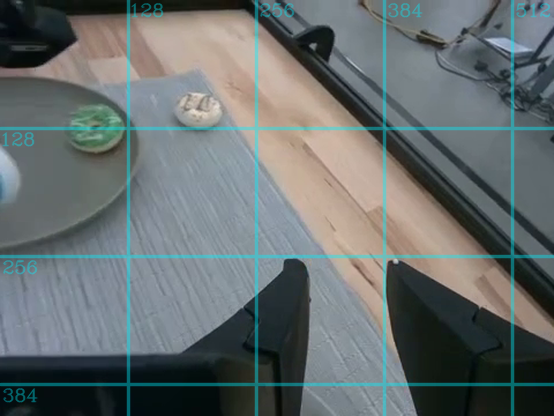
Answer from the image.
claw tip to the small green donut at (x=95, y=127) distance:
32.7 cm
